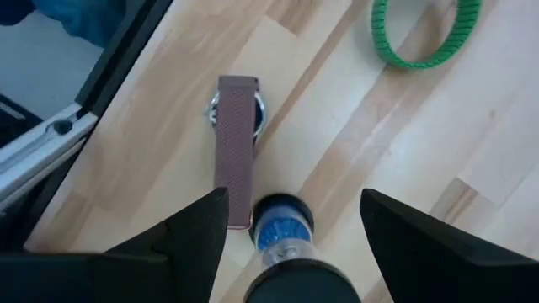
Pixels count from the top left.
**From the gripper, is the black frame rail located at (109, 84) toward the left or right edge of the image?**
left

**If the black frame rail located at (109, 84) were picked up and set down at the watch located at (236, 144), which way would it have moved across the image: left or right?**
right

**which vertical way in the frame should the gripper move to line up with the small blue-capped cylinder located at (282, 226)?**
down

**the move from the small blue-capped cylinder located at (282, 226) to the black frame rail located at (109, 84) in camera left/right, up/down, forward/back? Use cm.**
left 11.5 centimetres, up 8.7 centimetres, forward 3.1 centimetres

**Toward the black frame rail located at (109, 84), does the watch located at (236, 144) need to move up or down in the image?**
up

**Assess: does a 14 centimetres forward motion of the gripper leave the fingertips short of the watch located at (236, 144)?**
no

